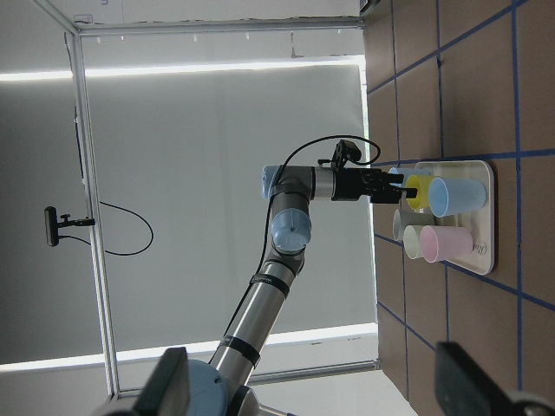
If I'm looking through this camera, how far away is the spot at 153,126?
Approximately 155 cm
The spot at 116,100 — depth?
Approximately 154 cm
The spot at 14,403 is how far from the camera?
Approximately 179 cm
